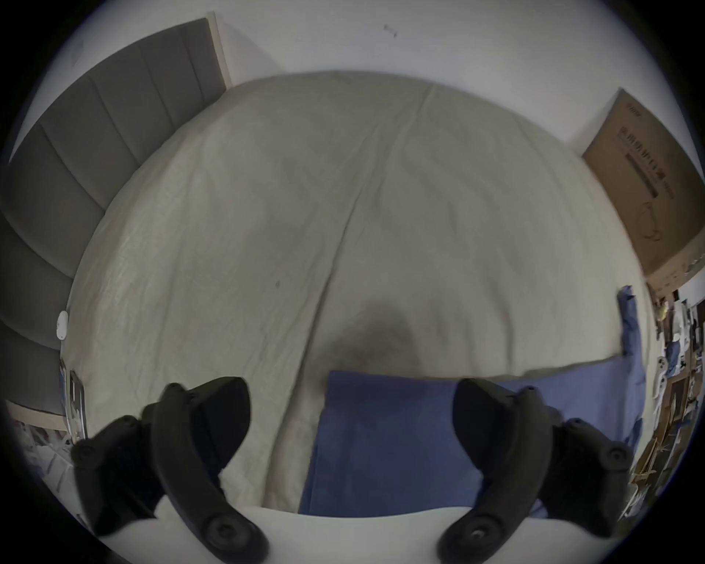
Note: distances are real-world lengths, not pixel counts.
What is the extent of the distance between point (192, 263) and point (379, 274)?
0.541ft

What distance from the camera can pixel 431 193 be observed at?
7.33 inches

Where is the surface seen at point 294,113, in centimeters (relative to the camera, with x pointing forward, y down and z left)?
(26.5, -28.2, 9.7)

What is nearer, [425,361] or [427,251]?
[425,361]

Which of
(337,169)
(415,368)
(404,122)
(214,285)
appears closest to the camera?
(415,368)

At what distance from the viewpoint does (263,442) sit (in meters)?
0.104

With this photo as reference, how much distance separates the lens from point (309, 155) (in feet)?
0.683

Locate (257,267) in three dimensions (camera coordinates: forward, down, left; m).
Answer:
(0.152, -0.012, 0.074)

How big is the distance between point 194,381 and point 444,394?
0.592 ft

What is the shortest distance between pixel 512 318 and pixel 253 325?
20.1 centimetres

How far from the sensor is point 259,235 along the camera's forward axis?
164 mm

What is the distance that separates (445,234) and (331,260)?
0.329 feet

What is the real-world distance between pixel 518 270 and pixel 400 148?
192mm

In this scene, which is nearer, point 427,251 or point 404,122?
point 427,251

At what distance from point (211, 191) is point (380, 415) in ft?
0.889

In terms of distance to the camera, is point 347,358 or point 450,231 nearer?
point 347,358

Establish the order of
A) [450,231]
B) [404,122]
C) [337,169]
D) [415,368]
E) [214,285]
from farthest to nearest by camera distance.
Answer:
[404,122] → [337,169] → [450,231] → [214,285] → [415,368]

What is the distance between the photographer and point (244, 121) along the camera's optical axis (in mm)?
265

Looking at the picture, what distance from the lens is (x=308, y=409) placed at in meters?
0.115

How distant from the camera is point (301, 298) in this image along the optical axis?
14.3 cm

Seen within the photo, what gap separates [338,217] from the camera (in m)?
0.171

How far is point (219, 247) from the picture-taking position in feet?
0.523

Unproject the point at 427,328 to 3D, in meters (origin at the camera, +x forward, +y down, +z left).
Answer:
(0.135, 0.031, -0.052)
